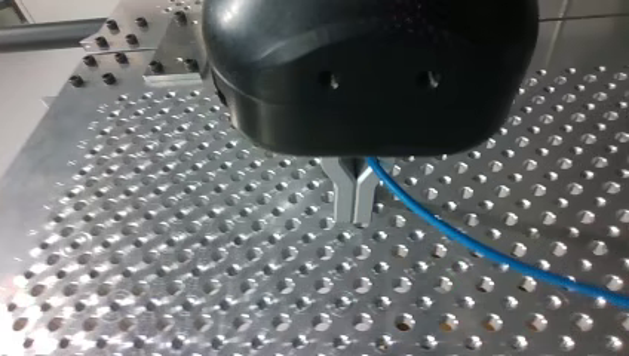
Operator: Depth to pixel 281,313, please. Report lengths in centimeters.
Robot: 22.9 centimeters
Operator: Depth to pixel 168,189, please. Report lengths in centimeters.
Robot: 29.3 centimeters
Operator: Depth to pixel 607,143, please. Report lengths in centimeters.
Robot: 27.6 centimeters
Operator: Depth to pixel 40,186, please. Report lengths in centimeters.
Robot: 30.8 centimeters
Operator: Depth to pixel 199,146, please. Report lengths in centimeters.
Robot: 31.7 centimeters
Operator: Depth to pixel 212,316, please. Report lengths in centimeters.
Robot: 23.2 centimeters
